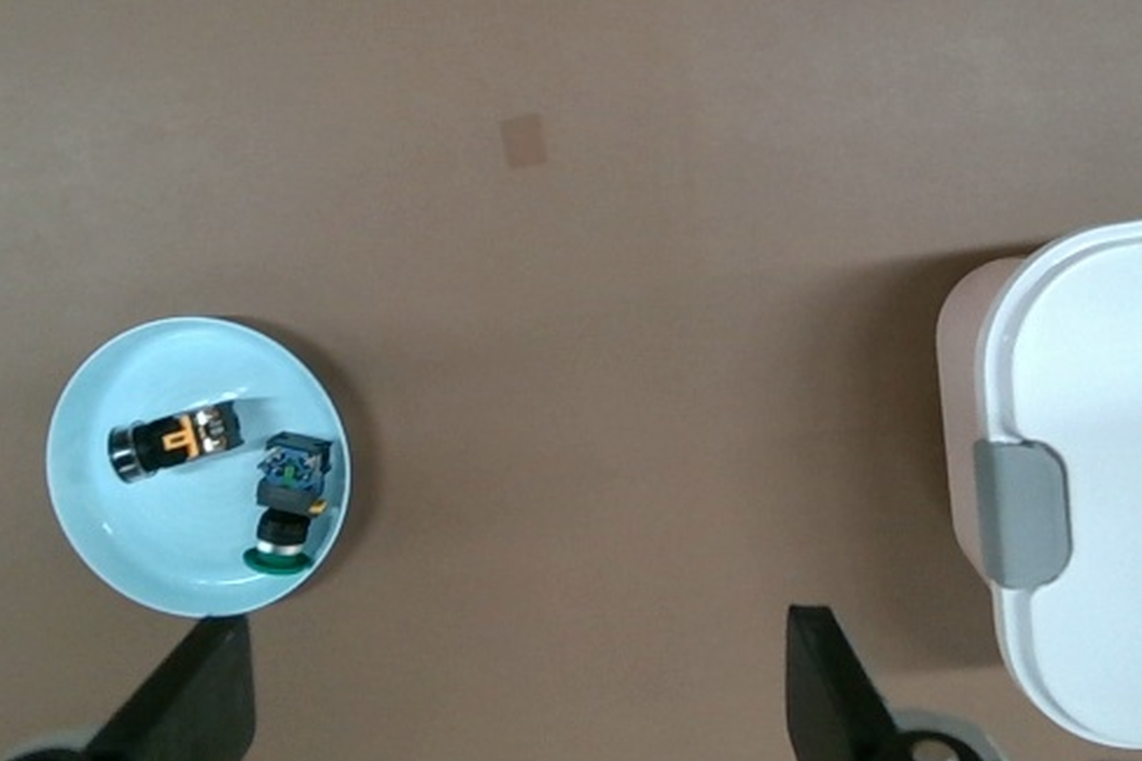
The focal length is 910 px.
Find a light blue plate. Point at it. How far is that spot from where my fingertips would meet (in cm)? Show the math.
Where the fingertips would meet: at (525, 627), depth ≈ 16.4 cm
Light blue plate: at (166, 538), depth ≈ 56.7 cm
Ahead = object depth - fingertip depth = 56.7 - 16.4 = 40.3 cm
Right of the fingertips ≈ -25.1 cm
Down from the fingertips ≈ 9.7 cm
Distance = √(ahead² + right² + down²) = √(40.3² + (-25.1)² + 9.7²) = 48.5 cm
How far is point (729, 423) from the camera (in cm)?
54.6
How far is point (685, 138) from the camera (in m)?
0.533
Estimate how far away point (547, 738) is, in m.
0.568
